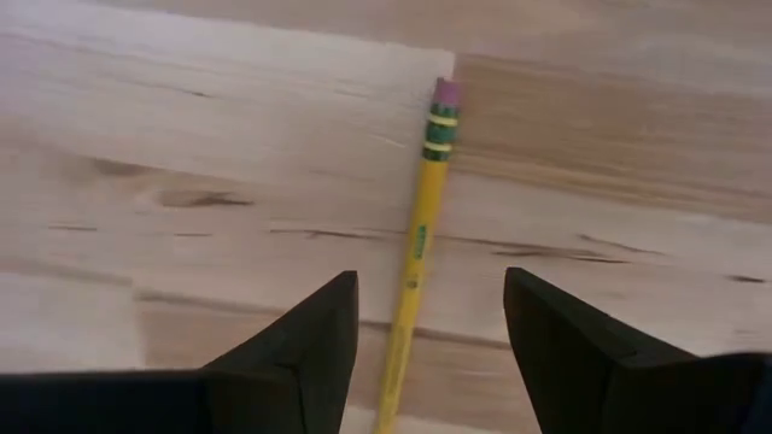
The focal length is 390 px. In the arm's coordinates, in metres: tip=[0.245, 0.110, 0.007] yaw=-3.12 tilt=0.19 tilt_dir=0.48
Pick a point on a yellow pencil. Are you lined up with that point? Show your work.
Yellow pencil: at (419, 235)
Where the gripper would land: (435, 258)
Gap right in the image ≈ -0.005 m
Gap up in the image ≈ 0.009 m
Image right, in the arm's axes = (cos(yaw), sin(yaw)) = (cos(-3.12), sin(-3.12)) = (-1.000, -0.022)
Image up, in the arm's axes = (-sin(yaw), cos(yaw)) = (0.022, -1.000)
Move = gap right * image right + gap up * image up = -0.005 * (-1.000, -0.022) + 0.009 * (0.022, -1.000) = (0.005, -0.009) m
Goal = tip + move = (0.245, 0.110) + (0.005, -0.009) = (0.250, 0.101) m
Length of the move = sqrt(0.005^2 + (-0.009)^2) = 0.010 m
Lined up (within 0.02 m)? 0.010 < 0.02, so yes
